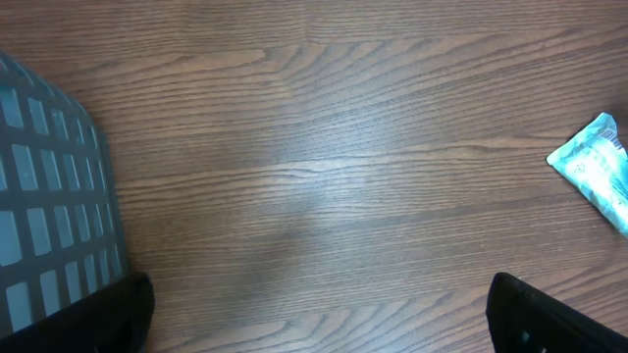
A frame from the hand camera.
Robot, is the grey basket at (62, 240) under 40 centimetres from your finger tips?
yes
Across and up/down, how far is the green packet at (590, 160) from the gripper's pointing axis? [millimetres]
318 millimetres right, 70 millimetres down
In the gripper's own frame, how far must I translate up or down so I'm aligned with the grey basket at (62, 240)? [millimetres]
51 millimetres down
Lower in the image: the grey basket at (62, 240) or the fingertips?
the fingertips
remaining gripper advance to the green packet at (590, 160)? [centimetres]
26.5 centimetres
